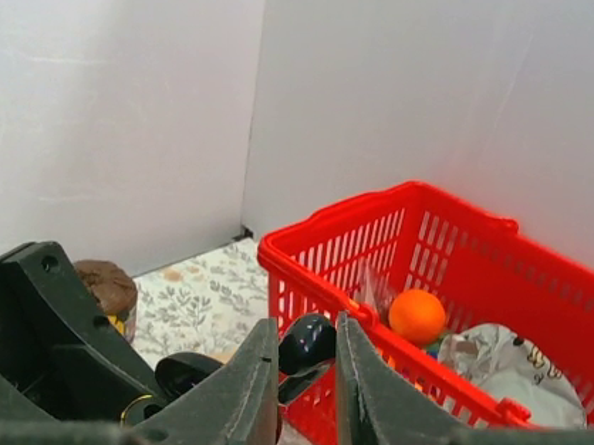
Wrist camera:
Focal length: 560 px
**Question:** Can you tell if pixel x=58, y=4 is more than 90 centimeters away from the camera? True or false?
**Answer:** false

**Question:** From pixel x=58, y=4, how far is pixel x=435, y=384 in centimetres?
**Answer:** The distance separating pixel x=58, y=4 and pixel x=435, y=384 is roughly 60 centimeters.

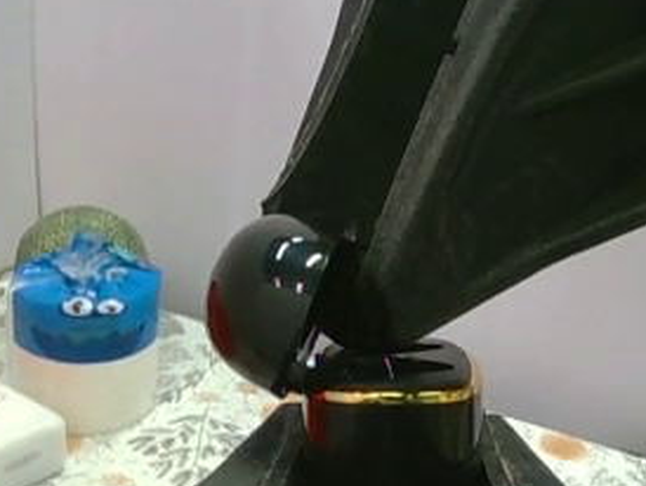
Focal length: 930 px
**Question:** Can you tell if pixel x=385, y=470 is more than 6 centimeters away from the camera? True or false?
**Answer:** true

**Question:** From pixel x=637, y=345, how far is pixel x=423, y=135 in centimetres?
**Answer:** The distance separating pixel x=637, y=345 and pixel x=423, y=135 is roughly 72 centimeters.

